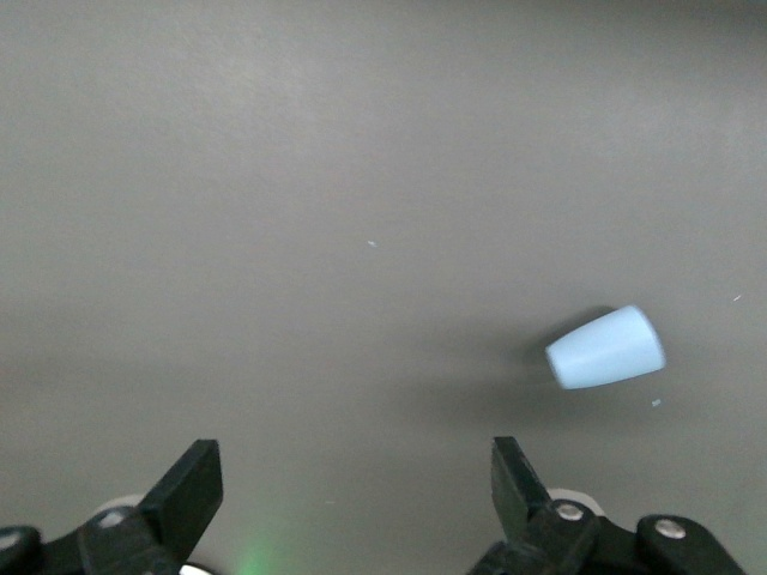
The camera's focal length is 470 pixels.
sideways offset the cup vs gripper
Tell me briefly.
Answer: Roughly 10.1 inches right.
